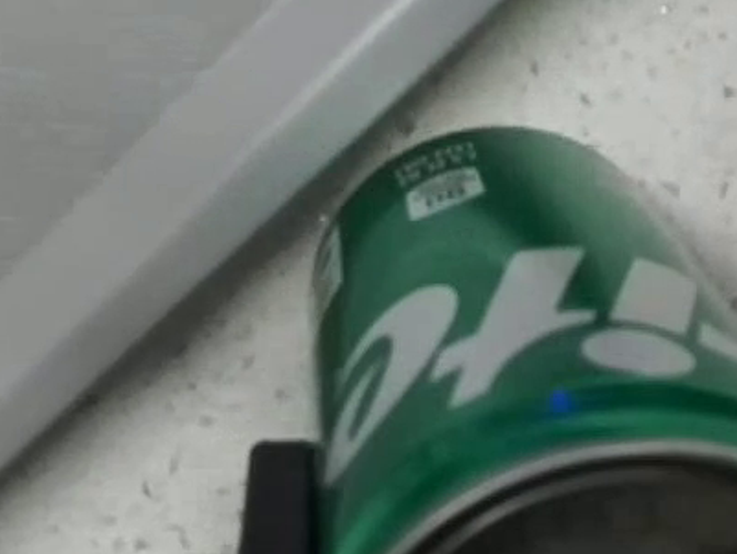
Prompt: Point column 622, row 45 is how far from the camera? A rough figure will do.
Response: 22 cm

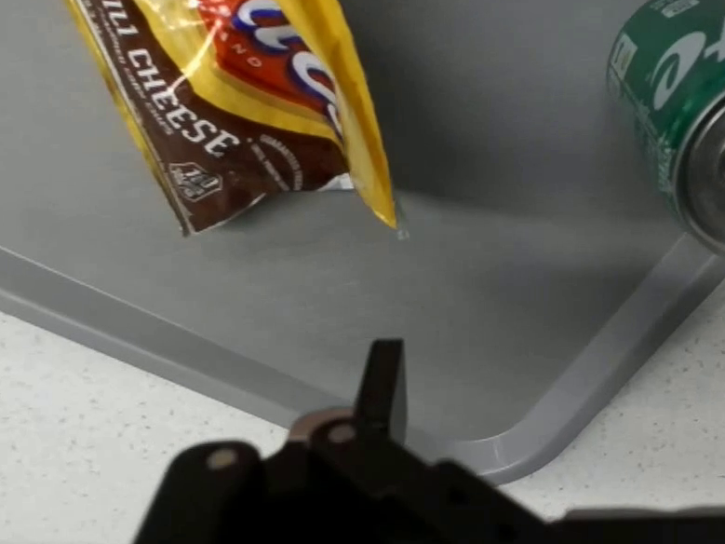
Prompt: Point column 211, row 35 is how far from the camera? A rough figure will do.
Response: 23 cm

